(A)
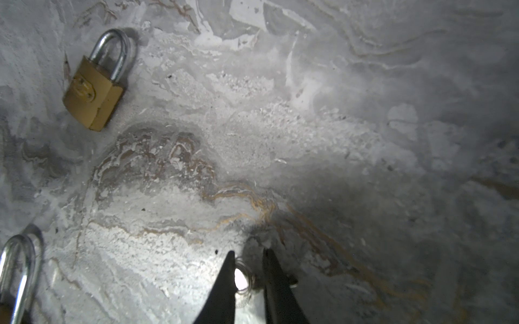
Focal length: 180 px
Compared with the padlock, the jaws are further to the right in the image.
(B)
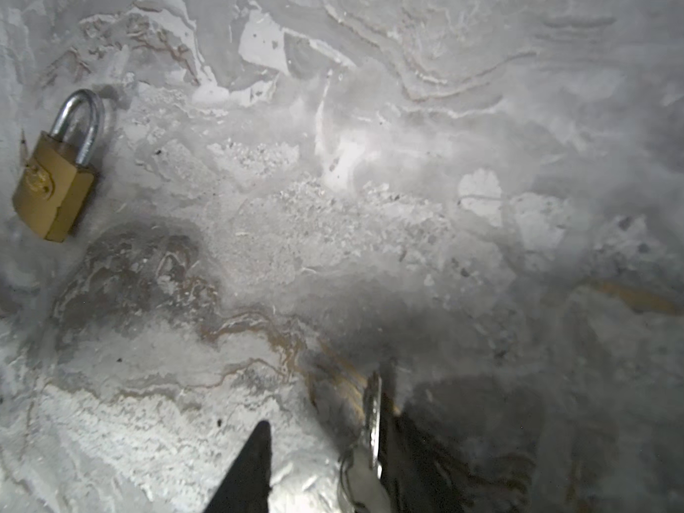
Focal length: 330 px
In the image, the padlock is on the left.
